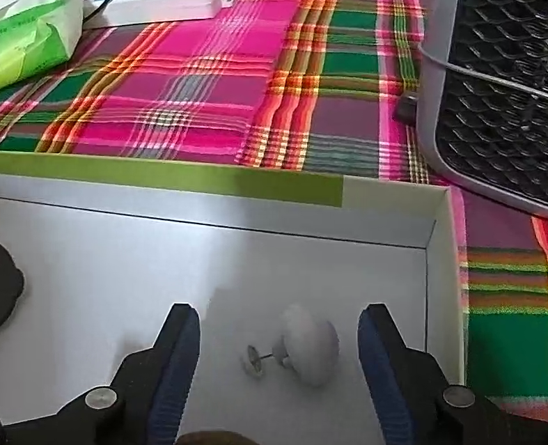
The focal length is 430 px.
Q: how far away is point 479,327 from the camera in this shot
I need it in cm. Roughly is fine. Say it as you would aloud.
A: Fourteen centimetres
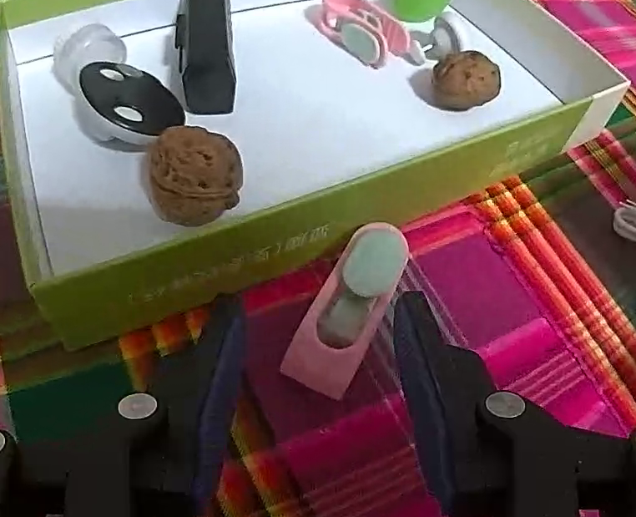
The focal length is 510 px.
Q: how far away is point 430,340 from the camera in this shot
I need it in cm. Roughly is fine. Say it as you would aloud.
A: Ten centimetres
